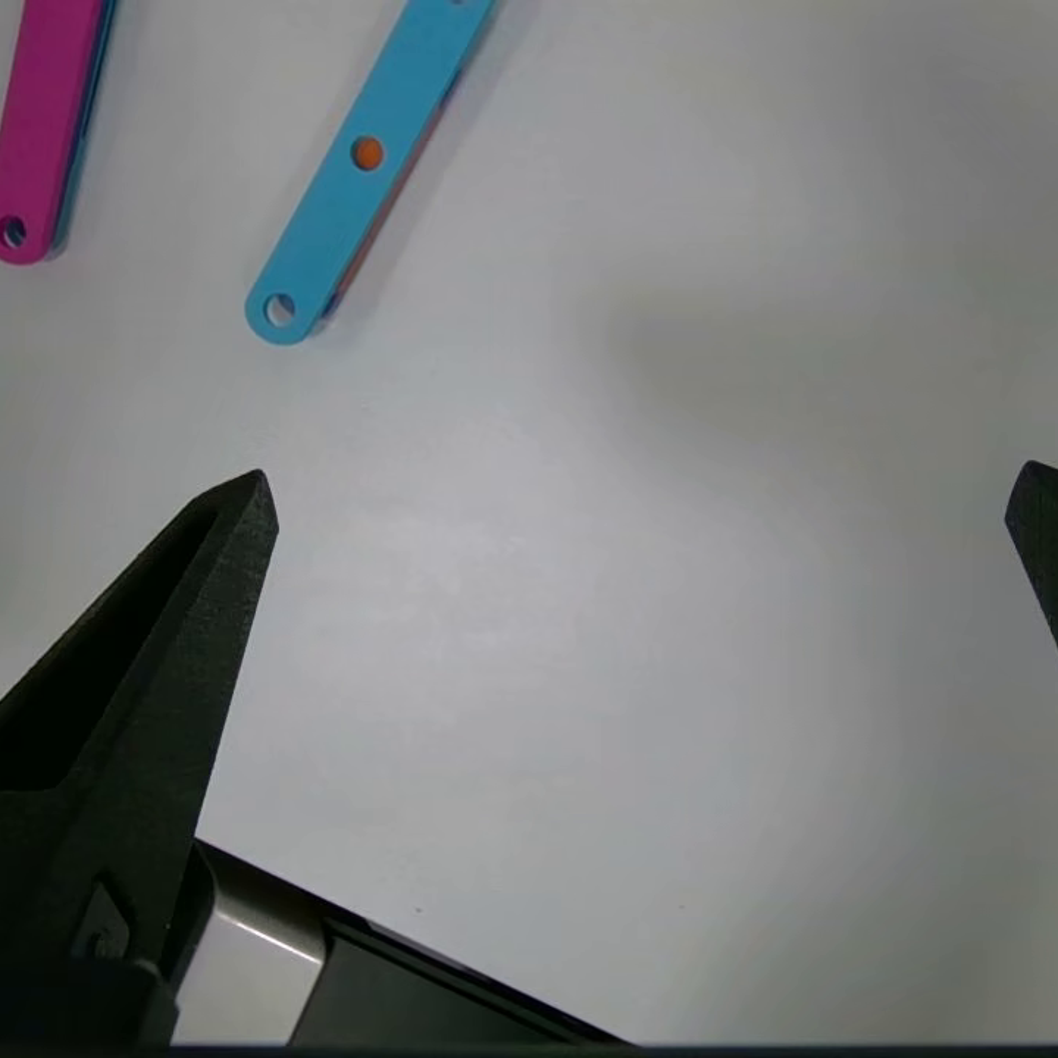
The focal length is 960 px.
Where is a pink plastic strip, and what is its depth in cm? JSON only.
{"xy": [55, 49], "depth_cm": 26.8}
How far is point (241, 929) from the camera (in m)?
0.39
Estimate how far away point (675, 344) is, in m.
0.28
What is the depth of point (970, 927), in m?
0.30
